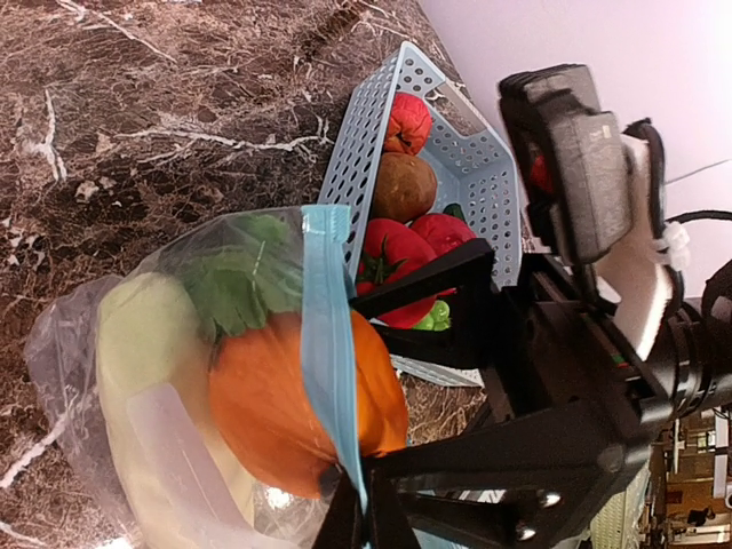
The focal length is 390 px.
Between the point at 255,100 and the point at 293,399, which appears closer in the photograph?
the point at 293,399

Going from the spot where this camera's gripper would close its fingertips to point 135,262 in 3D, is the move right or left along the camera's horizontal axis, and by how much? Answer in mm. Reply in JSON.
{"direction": "left", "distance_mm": 138}

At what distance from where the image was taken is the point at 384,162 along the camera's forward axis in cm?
33.2

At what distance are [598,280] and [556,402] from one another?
4.5cm

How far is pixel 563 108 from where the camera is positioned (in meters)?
0.079

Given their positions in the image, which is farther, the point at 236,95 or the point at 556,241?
the point at 236,95

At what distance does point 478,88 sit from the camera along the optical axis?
0.665 metres

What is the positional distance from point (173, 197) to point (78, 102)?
0.099 metres

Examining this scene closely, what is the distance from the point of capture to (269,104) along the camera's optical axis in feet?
1.028

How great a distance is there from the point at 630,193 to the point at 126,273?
0.247 m

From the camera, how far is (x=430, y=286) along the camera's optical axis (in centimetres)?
16.9

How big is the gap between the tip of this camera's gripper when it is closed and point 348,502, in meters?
0.020

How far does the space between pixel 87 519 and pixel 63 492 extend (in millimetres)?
21

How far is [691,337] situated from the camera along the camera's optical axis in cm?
11.6

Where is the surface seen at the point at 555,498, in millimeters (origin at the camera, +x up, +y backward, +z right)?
(-61, -87, 55)

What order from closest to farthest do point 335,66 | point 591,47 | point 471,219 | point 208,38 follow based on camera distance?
point 208,38
point 335,66
point 471,219
point 591,47

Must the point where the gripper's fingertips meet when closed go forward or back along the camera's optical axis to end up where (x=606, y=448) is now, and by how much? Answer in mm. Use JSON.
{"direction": "back", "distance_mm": 18}

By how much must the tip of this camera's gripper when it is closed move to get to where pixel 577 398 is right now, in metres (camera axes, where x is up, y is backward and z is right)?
(0.019, -0.004, 0.061)

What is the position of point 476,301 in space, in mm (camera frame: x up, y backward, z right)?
(-12, -174, 55)

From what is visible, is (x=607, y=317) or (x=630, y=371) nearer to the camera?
(x=630, y=371)

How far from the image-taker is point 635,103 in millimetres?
493

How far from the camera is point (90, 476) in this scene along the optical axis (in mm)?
165

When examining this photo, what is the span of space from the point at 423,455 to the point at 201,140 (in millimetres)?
260

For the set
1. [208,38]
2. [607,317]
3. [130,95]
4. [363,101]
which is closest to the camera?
[607,317]

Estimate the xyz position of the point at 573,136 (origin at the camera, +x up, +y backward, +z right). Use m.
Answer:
(0.034, -0.081, 0.053)

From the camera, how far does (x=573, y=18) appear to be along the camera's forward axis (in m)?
0.499

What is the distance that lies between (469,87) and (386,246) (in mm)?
583
